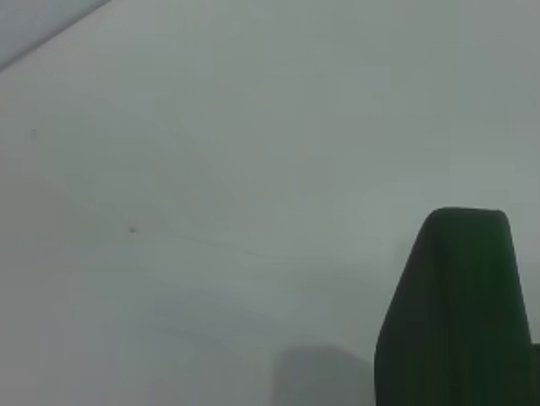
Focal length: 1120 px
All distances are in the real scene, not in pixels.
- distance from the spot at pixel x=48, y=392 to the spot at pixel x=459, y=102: 16 centimetres
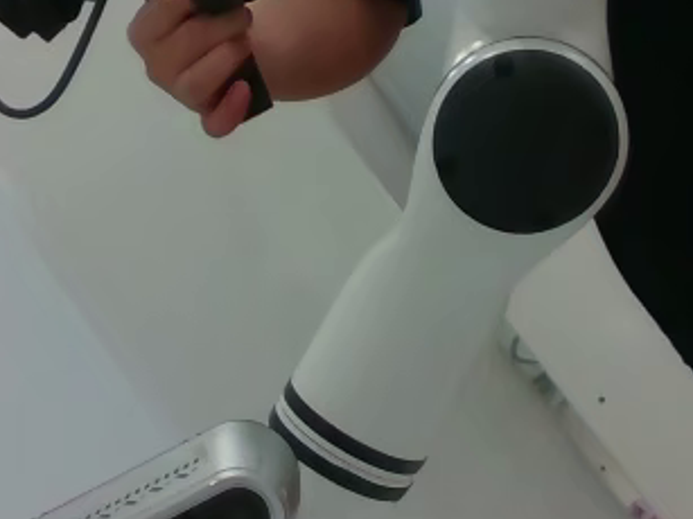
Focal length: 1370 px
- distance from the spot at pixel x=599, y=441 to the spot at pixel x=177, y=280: 66 centimetres
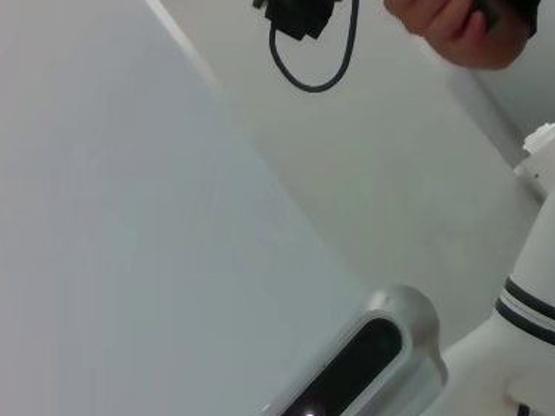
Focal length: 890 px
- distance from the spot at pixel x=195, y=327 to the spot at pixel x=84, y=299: 9 centimetres
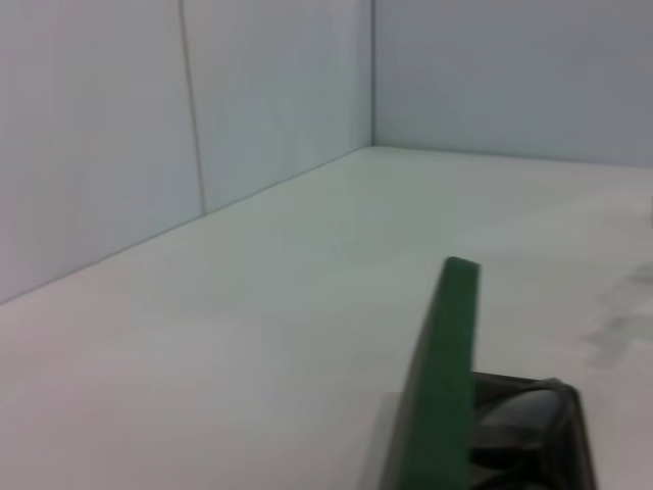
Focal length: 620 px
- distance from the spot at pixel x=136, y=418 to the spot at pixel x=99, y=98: 26 centimetres
